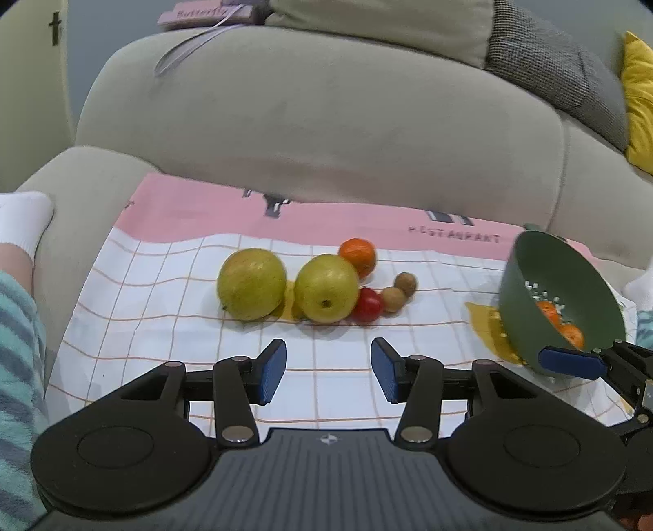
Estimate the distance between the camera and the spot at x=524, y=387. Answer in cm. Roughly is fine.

7cm

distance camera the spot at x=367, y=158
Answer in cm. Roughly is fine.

45cm

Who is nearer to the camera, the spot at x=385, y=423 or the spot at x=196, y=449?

The spot at x=196, y=449

